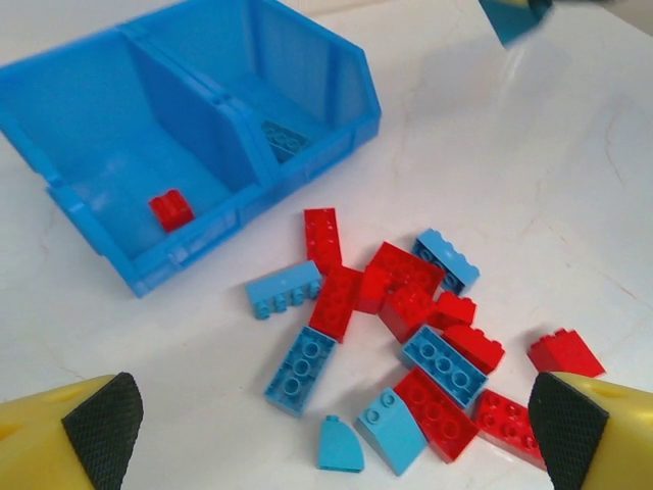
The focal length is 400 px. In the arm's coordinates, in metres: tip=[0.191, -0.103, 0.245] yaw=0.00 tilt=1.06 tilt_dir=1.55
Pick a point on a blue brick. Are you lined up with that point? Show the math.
Blue brick: at (289, 392)
Going straight down, the gripper lands at: (319, 481)
Gap right in the picture ≈ -0.023 m
Gap up in the picture ≈ 0.057 m
Picture right, in the arm's axes = (cos(yaw), sin(yaw)) = (cos(0.00), sin(0.00)) = (1.000, 0.000)
Picture up, in the arm's axes = (-sin(yaw), cos(yaw)) = (0.000, 1.000)
Move = gap right × picture right + gap up × picture up = -0.023 × (1.000, 0.000) + 0.057 × (0.000, 1.000) = (-0.023, 0.057) m
New position = tip + move = (0.191, -0.103) + (-0.023, 0.057) = (0.168, -0.046) m
Distance to move = √((-0.023)² + 0.057²) = 0.061 m
Lined up (within 0.02 m)? 0.061 ≥ 0.02, so no
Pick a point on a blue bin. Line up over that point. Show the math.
Blue bin: at (225, 102)
Going straight down, the gripper lands at: (319, 481)
Gap right in the picture ≈ -0.085 m
Gap up in the picture ≈ 0.273 m
Picture right, in the arm's axes = (cos(yaw), sin(yaw)) = (cos(0.00), sin(0.00)) = (1.000, 0.000)
Picture up, in the arm's axes = (-sin(yaw), cos(yaw)) = (0.000, 1.000)
Move = gap right × picture right + gap up × picture up = -0.085 × (1.000, 0.000) + 0.273 × (0.000, 1.000) = (-0.085, 0.273) m
New position = tip + move = (0.191, -0.103) + (-0.085, 0.273) = (0.106, 0.170) m
Distance to move = √((-0.085)² + 0.273²) = 0.286 m
Lined up to begin with (within 0.02 m)? 0.286 ≥ 0.02, so no
